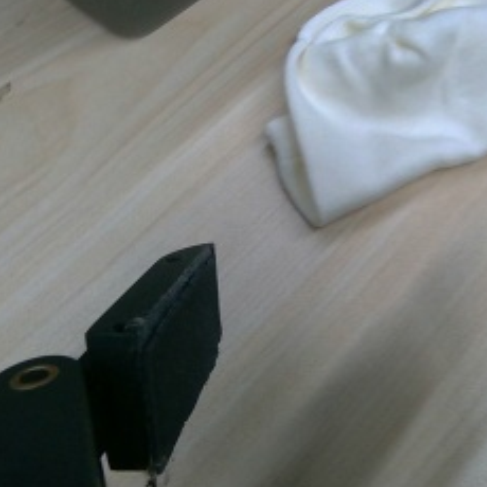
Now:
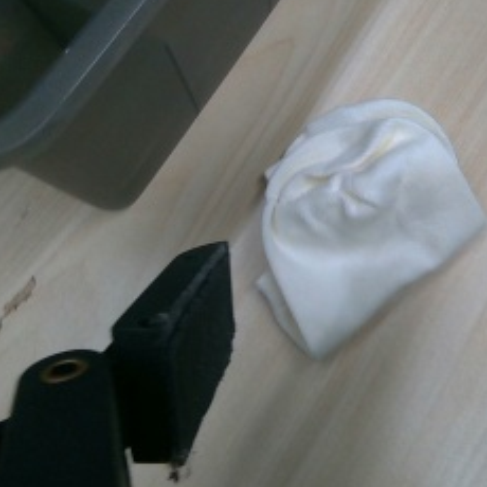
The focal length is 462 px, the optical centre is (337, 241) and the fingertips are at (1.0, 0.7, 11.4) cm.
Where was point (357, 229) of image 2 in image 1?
[396, 89]
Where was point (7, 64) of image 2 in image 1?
out of view
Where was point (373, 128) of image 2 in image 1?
out of view
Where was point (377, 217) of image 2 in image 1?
[422, 75]
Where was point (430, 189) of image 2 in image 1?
out of view
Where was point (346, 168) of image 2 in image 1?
[396, 17]
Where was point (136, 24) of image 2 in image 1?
out of view
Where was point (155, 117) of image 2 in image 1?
out of view
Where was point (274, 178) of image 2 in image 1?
[311, 23]
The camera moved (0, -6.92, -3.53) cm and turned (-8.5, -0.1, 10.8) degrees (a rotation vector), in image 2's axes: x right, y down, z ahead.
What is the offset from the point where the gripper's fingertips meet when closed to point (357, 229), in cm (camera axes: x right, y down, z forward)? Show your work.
In image 1: (396, 89)
Lens distortion: small
Without the rotation = (396, 89) rotated by (8.5, 0.1, -10.8) degrees = (362, 0)
Disparity in y = 0 - 229 = -229 px
Pixels from centre = 0 - 241 = -241 px
Depth = (focal length · move down - pixels from centre · move ahead) / disparity = (462 · (-6.92) - (-241) · (-3.53)) / (-229) = (-3197.04 - 850.73) / (-229) = -4047.77 / (-229) = 17.7 cm
Right of the camera = (x - centre x) · depth / focal length = (357 - 337) · 17.7 / 462 = 0.8 cm
Down from the camera = (y - centre y) · depth / focal length = (229 - 241) · 17.7 / 462 = -0.5 cm
Offset = (right, down, depth) - fingertips = (0.8, -0.5, 17.7) - (1.0, 0.7, 11.4) = (-0.2, -1.2, 6.3) cm
Between the fingers? no
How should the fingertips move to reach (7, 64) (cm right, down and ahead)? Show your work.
In image 1: out of view, so can't triangulate
Depth ≈ 19.0 cm
Right of the camera ≈ -13.7 cm
Down from the camera ≈ -7.4 cm
Offset = (right, down, depth) - fingertips = (-13.7, -7.4, 19.0) - (1.0, 0.7, 11.4) = (-14.7, -8.1, 7.6) cm
Between the fingers? no
